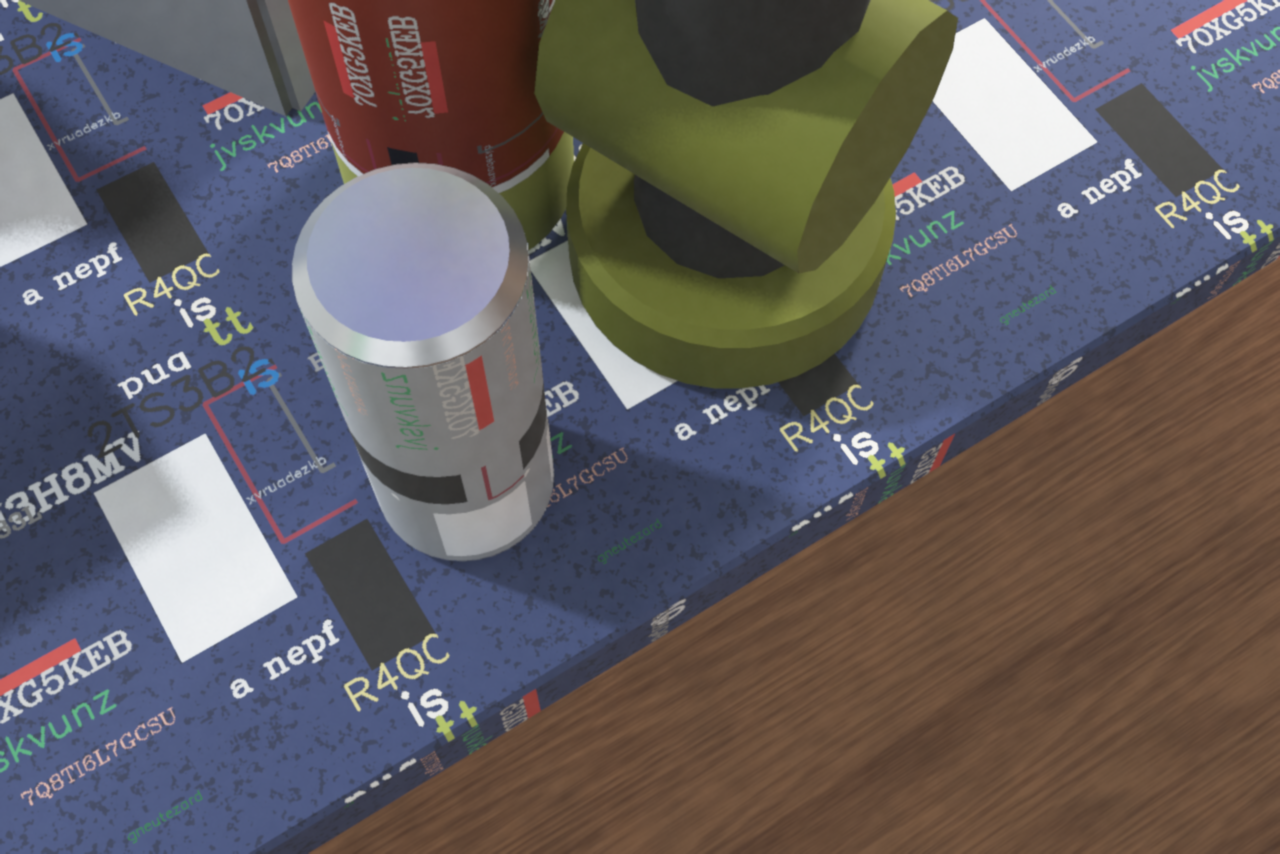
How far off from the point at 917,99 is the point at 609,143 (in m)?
0.084

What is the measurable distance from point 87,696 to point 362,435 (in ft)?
0.416

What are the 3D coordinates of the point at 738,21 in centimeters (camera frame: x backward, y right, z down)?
(-34.0, 2.2, -9.1)

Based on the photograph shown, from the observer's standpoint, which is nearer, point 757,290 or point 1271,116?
point 757,290

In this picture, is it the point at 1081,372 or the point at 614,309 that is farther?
the point at 1081,372

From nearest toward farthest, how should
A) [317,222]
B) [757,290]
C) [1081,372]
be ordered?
[317,222] < [757,290] < [1081,372]

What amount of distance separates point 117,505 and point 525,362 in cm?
16.4

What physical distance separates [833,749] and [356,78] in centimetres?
107.4

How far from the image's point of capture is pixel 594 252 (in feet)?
1.477

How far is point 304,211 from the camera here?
497 mm

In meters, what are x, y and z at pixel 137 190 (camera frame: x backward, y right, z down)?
(-0.499, -0.167, -0.078)

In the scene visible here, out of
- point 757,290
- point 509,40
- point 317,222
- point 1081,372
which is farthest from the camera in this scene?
point 1081,372

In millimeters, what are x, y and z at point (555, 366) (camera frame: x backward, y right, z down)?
(-473, -27, -19)

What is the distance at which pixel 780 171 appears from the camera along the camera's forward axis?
36.9 cm

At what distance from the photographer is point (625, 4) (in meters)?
0.374

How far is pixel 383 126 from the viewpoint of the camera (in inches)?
16.48

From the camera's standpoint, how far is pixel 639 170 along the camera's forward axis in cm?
40.5

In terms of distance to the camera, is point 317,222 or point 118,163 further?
point 118,163

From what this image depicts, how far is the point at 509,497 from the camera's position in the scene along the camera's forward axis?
41.2 cm

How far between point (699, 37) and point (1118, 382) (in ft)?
4.172

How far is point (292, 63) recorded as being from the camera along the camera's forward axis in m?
0.494

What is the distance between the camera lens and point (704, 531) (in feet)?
1.478

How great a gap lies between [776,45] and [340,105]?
137mm
